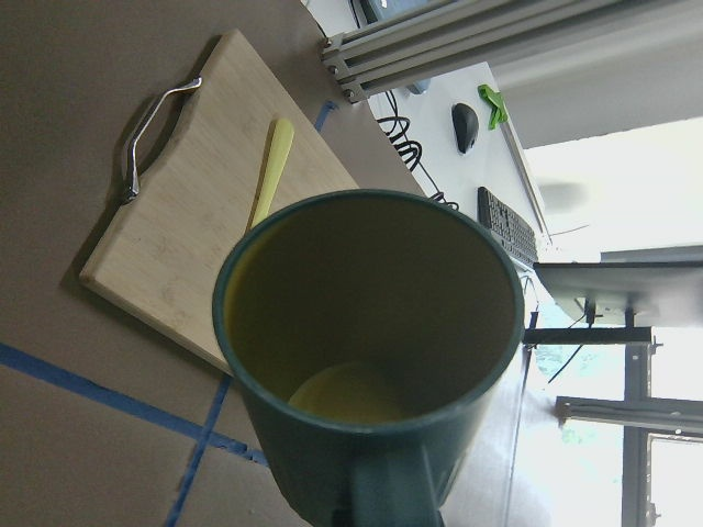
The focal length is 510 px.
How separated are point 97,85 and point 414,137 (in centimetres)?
68.1

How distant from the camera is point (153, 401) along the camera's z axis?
13.72 inches

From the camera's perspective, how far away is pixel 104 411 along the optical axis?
0.319 metres

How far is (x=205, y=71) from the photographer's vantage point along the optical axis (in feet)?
1.282

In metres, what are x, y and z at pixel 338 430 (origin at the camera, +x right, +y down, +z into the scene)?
(-0.003, 0.036, 0.110)

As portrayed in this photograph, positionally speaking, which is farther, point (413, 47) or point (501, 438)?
point (501, 438)

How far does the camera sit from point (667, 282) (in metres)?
0.989

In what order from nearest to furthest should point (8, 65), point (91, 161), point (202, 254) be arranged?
1. point (8, 65)
2. point (91, 161)
3. point (202, 254)

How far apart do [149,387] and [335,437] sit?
0.273 m

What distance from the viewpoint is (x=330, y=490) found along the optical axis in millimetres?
132

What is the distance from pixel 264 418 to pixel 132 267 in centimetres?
23.5

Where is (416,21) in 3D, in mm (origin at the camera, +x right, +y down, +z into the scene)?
(60, -227, 472)

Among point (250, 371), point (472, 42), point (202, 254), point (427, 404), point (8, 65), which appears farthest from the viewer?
point (472, 42)

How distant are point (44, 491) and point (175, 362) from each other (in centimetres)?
10.8

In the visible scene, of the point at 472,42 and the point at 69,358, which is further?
the point at 472,42

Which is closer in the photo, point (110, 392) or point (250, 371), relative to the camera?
point (250, 371)

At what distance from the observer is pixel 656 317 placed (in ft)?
3.855

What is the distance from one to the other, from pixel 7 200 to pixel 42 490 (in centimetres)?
16.3

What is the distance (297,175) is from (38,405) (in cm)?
27.2

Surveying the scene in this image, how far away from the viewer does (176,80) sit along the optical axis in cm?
38.0

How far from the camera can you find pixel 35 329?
0.946ft

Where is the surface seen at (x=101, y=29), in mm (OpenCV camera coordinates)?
(-163, -155, 332)

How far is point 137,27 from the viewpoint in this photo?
35.5cm
